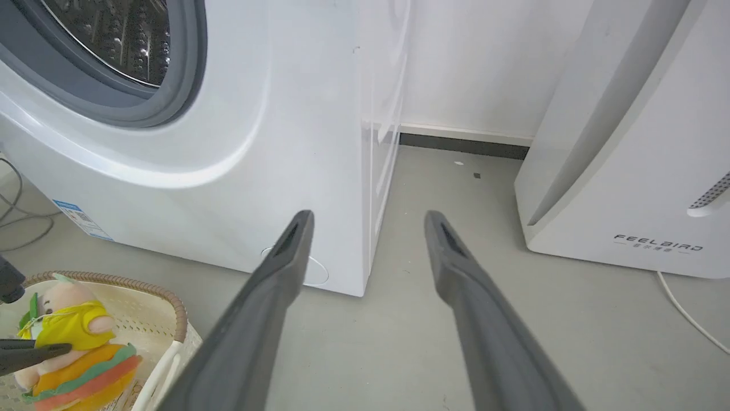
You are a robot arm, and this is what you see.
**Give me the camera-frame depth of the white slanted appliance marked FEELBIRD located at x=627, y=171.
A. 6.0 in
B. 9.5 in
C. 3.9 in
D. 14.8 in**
D

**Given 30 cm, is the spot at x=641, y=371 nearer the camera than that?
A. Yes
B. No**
B

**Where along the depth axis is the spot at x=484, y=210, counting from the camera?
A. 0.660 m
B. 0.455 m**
A

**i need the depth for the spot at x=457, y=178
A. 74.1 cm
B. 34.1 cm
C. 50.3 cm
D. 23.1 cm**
A

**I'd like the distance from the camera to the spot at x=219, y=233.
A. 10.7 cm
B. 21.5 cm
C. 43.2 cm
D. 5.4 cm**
C

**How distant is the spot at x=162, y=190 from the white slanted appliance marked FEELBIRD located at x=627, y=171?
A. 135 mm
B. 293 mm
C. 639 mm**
C

